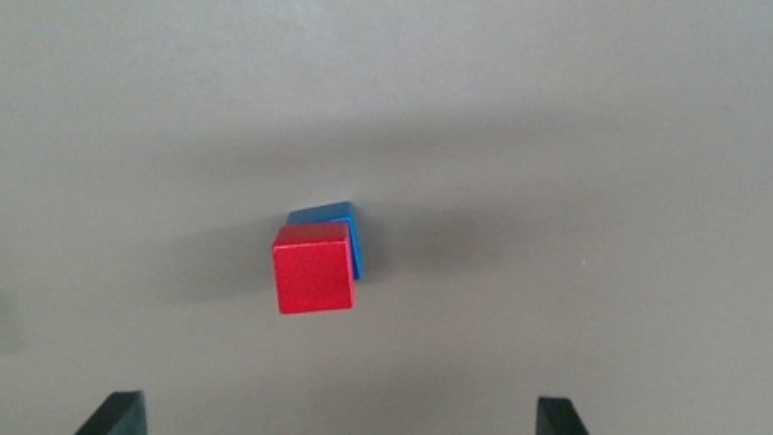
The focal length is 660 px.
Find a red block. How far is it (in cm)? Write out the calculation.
Location: (315, 271)
Edges: (308, 224), (318, 313)
Size in pixels = sqrt((318 - 308)^2 + (313 - 224)^2) = 90 px
True size: about 6.0 cm
Depth = focal length * true size / size in pixels = 660 * 6.0 / 90 = 44.0 cm
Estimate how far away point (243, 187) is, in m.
0.517
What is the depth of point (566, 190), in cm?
53.2
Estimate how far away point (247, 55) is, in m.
0.500
